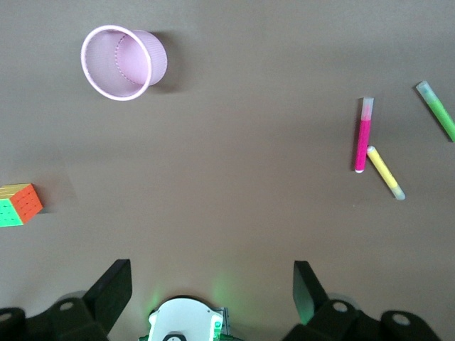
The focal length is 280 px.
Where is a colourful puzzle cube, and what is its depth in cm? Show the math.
Position in the image: (20, 204)
Edge pixels: (21, 184), (21, 224)
Span in the image = 224 - 184 = 40 px
Real span ≈ 7.9 cm
Depth = focal length · real span / span in the image = 280 · 7.9 / 40 = 55.3 cm
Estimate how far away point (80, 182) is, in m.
0.536
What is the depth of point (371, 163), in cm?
49.5
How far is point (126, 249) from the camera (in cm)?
61.0
